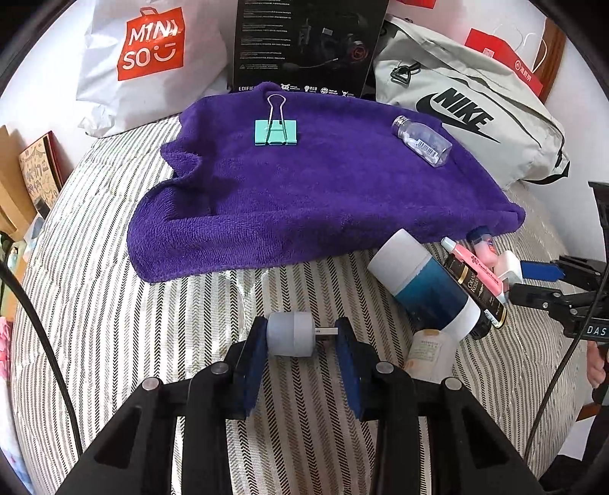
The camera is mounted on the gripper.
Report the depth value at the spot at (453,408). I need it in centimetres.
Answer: 5.1 cm
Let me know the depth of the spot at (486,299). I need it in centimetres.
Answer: 14.2 cm
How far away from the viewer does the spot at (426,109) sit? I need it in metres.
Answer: 0.265 m
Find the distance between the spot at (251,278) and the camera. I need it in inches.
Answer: 5.5 in
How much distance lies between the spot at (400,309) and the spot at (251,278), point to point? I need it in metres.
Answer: 0.097 m
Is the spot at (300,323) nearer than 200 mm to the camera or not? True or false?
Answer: true
